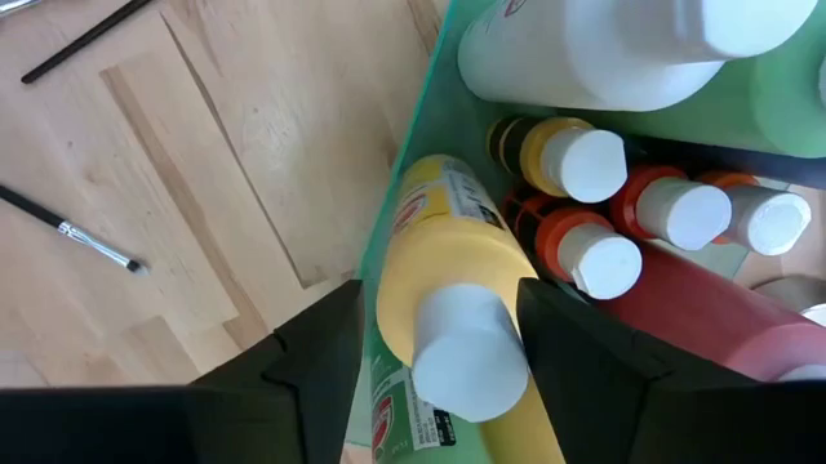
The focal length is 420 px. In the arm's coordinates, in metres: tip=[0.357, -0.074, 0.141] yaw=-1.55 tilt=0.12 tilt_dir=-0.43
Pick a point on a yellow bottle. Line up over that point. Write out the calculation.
Yellow bottle: pixel (457, 264)
Going straight down, the gripper lands at: (452, 299)
Error right in the picture ≈ 0.003 m
Error up in the picture ≈ 0.006 m
Picture right, in the arm's axes = (cos(yaw), sin(yaw)) = (cos(-1.55), sin(-1.55)) = (0.021, -1.000)
Picture up, in the arm's axes = (-sin(yaw), cos(yaw)) = (1.000, 0.021)
Move = error right × picture right + error up × picture up = 0.003 × (0.021, -1.000) + 0.006 × (1.000, 0.021) = (0.006, -0.003) m
Target = tip + move = (0.357, -0.074) + (0.006, -0.003) = (0.363, -0.077) m
Distance to move = √(0.006² + (-0.003)²) = 0.007 m
Lined up to begin with (within 0.02 m)? 0.007 < 0.02, so yes
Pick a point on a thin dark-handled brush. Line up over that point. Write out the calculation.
Thin dark-handled brush: pixel (16, 199)
Going straight down, the gripper lands at: (452, 299)
Error right in the picture ≈ -0.221 m
Error up in the picture ≈ 0.004 m
Picture right, in the arm's axes = (cos(yaw), sin(yaw)) = (cos(-1.55), sin(-1.55)) = (0.021, -1.000)
Picture up, in the arm's axes = (-sin(yaw), cos(yaw)) = (1.000, 0.021)
Move = error right × picture right + error up × picture up = -0.221 × (0.021, -1.000) + 0.004 × (1.000, 0.021) = (-0.001, 0.221) m
Target = tip + move = (0.357, -0.074) + (-0.001, 0.221) = (0.356, 0.147) m
Distance to move = √((-0.001)² + 0.221²) = 0.221 m
Lined up to begin with (within 0.02 m)? 0.221 ≥ 0.02, so no
